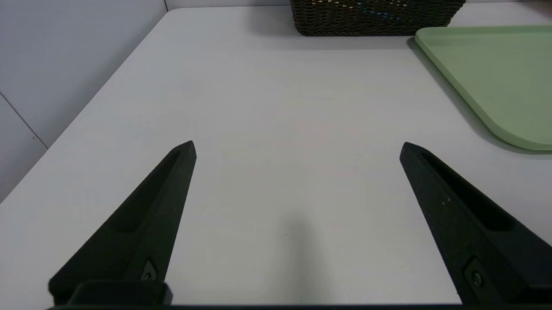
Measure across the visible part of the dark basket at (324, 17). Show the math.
Physical size ≈ 23.7 cm
Edge pixels: (293, 17), (451, 17)
Apparent size = 451 - 293 = 158 px
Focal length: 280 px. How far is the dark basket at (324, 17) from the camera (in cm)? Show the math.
Distance = focal length * physical size / apparent size = 280 * 23.7 / 158 = 42.0 cm
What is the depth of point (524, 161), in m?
0.239
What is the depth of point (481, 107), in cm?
27.6
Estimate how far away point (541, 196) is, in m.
0.212
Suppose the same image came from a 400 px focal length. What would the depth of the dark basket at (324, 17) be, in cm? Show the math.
Distance = focal length * physical size / apparent size = 400 * 23.7 / 158 = 60.0 cm
